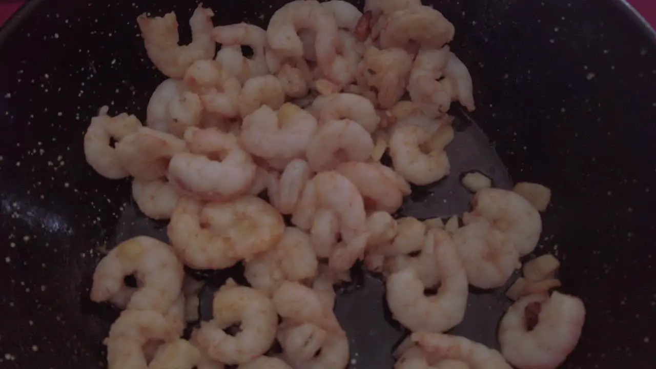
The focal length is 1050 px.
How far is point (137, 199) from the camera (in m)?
0.47
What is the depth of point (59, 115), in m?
0.45
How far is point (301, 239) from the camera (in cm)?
44.6
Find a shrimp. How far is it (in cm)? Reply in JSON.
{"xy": [223, 230], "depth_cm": 44.5}
